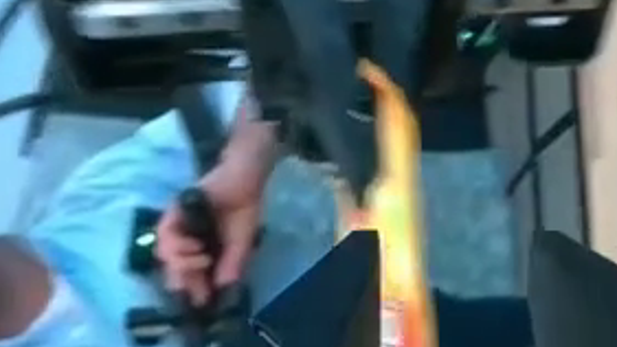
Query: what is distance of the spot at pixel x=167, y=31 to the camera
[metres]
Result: Its depth is about 0.234 m.
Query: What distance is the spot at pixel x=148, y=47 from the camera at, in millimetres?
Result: Close to 242 mm.
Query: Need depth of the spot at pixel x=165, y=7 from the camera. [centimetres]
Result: I'd say 23.1 cm.
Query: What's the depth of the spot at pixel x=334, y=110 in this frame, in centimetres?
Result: 18.4 cm from the camera.
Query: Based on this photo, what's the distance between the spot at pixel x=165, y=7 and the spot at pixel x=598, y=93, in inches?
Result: Looks like 20.9 in.
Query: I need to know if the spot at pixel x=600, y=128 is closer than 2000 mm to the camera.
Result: Yes
